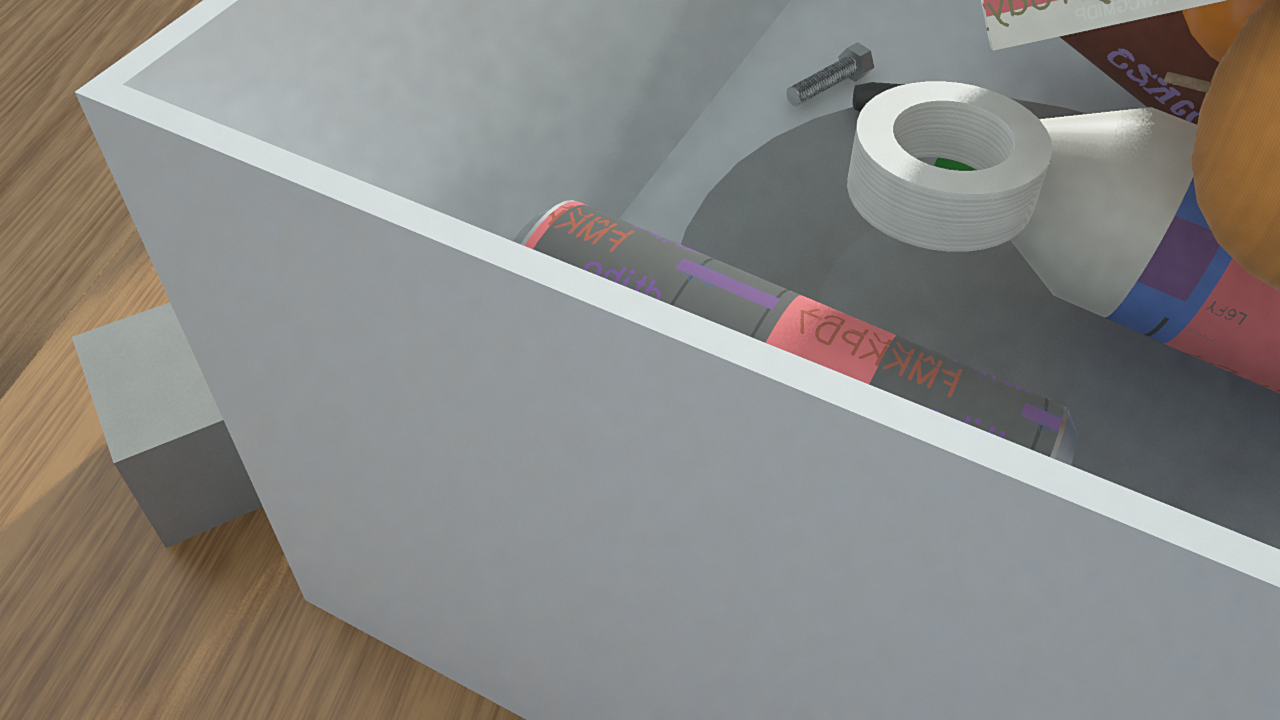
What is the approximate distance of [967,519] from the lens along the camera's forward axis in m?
0.139

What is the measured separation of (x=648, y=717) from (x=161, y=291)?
0.234 metres

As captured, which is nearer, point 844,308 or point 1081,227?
point 1081,227

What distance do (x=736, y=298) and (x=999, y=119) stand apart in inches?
4.10

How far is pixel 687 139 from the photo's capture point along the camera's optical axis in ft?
1.398

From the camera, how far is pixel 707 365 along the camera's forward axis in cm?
14.3

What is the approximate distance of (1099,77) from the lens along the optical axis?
458 millimetres

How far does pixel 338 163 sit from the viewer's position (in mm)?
232

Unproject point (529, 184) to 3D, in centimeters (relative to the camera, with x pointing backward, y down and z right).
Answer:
(-31.9, -5.1, -3.2)

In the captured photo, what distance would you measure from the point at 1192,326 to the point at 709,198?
0.517 ft

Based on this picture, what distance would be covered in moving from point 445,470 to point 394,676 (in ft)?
0.364

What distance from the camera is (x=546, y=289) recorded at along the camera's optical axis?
0.486 ft

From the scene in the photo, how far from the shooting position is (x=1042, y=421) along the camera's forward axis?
233mm

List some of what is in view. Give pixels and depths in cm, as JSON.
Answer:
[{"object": "bolt", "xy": [833, 74], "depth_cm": 44.1}, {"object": "bottle", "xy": [1145, 242], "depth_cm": 29.9}]

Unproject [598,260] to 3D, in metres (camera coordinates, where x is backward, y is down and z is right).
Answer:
(-0.253, -0.023, -0.010)

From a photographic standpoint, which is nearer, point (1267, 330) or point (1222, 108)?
point (1222, 108)

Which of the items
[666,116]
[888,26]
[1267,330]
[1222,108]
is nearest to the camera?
[1222,108]

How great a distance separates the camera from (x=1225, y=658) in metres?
0.134
